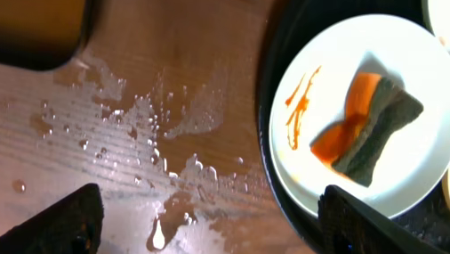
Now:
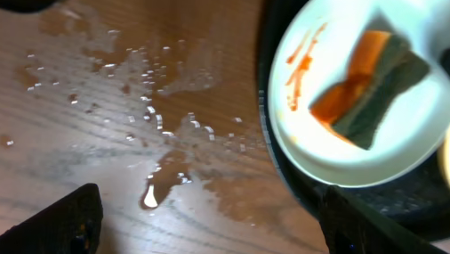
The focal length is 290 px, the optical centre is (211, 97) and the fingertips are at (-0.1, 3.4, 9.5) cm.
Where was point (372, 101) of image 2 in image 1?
[368, 139]
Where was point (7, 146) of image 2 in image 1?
[21, 191]
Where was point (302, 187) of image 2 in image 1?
[306, 225]
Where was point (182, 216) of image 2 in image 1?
out of view
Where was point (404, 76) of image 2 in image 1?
[397, 114]
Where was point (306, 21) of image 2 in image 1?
[302, 65]
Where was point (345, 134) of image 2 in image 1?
[345, 171]
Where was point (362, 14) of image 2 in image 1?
[355, 58]
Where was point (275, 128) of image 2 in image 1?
[276, 167]
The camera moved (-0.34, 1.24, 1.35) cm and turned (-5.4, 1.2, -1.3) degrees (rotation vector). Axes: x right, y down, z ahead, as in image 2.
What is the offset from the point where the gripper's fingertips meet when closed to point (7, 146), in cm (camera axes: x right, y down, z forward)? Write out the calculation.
Match in image 1: (21, 191)
Lens distortion: small
Without the rotation = (21, 191) rotated by (5.4, -1.2, 1.3) degrees = (15, 158)
Parallax in y = 158 − 146 = 12 px
Pixels from centre = 158 − 97 = 61 px
Depth = (focal length × move down − pixels from centre × move ahead) ÷ parallax = (290 × 1.24 − 61 × 1.35) ÷ 12 = (359.6 − 82.35) ÷ 12 = 277.25 ÷ 12 = 23.1 cm
Right of the camera ≈ -16.4 cm
Down from the camera ≈ 3.9 cm
From the fingertips = (right, down, depth) − fingertips = (-16.4, 3.9, 23.1) − (-0.1, 3.4, 9.5) = (-16.3, 0.5, 13.6) cm
If I closed now, would that point be between the fingertips? no
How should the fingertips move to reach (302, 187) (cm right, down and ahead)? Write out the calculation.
Match in image 1: (306, 225)
Lens distortion: small
Without the rotation = (306, 225) rotated by (5.4, -1.2, 1.3) degrees = (294, 195)
Parallax in x = 294 − 302 = -8 px, too small to triangulate
Estimated depth ≈ 26.0 cm
Right of the camera = (x − centre x) × depth ÷ focal length = (302 − 211) × 26.0 ÷ 290 = 8.2 cm
Down from the camera = (y − centre y) × depth ÷ focal length = (187 − 97) × 26.0 ÷ 290 = 8.1 cm
From the fingertips = (right, down, depth) − fingertips = (8.2, 8.1, 26.0) − (-0.1, 3.4, 9.5) = (8.3, 4.7, 16.5) cm
If I closed now, would that point be between the fingertips? no
